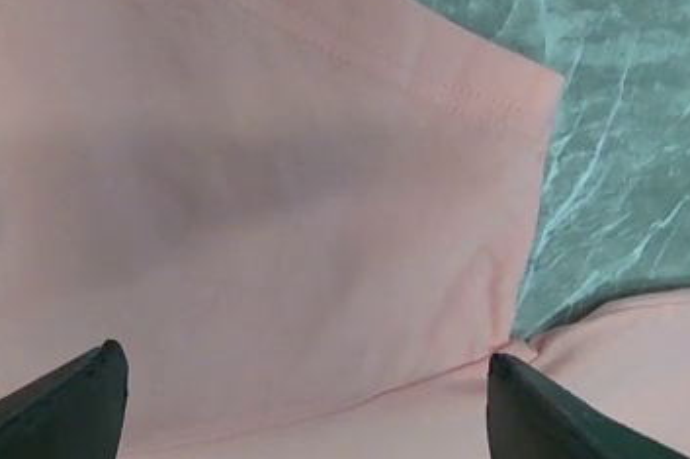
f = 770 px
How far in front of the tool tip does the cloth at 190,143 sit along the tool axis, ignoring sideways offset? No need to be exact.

8 cm

